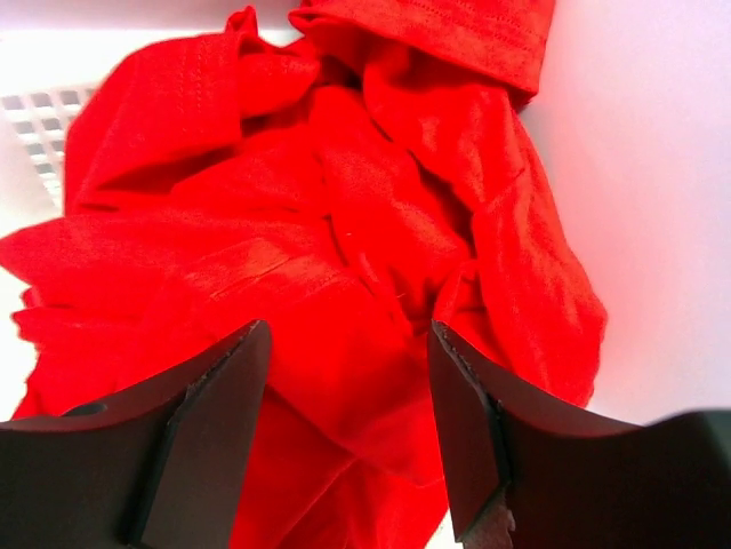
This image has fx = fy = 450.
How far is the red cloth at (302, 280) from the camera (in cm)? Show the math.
True size ≈ 22.7 cm
Edge pixels: (18, 312), (570, 250)
Size in the image = √((570 - 18)² + (312 - 250)²) = 555 px
Depth = focal length · true size / size in the image = 450 · 22.7 / 555 = 18.4 cm
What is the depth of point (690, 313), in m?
0.182
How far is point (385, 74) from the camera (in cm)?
20.1
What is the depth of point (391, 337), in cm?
17.0
